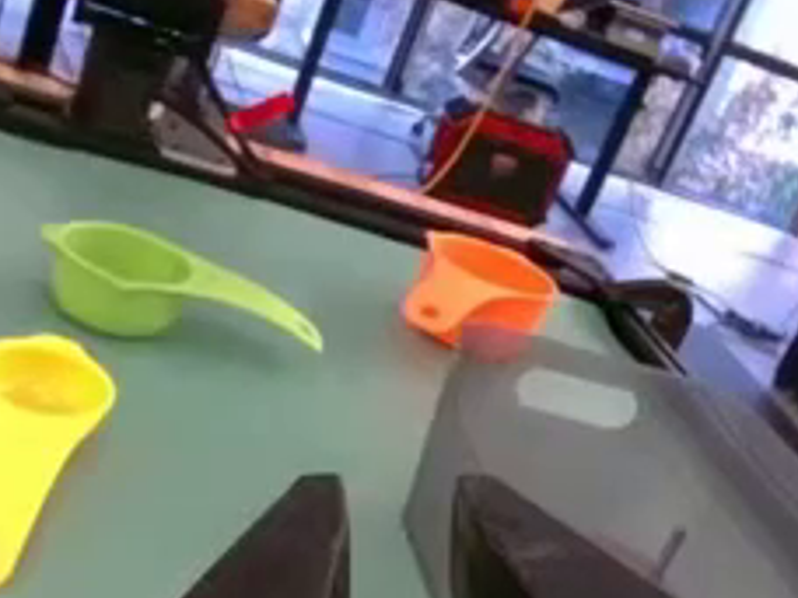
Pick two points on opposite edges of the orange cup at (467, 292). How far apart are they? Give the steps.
Actual span ≈ 8.0 cm
Edges: (421, 275), (543, 320)
Span in pixels = sqrt((543 - 421)^2 + (320 - 275)^2) = 130 px
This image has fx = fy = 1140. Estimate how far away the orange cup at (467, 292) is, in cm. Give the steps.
Distance from the camera = focal length * actual span / span in pixels = 1140 * 8.0 / 130 = 70.2 cm
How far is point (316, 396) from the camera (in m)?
0.53
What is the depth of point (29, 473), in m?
0.40
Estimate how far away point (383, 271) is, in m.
0.74
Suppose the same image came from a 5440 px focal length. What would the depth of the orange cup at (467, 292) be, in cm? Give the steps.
Distance from the camera = focal length * actual span / span in pixels = 5440 * 8.0 / 130 = 334.8 cm
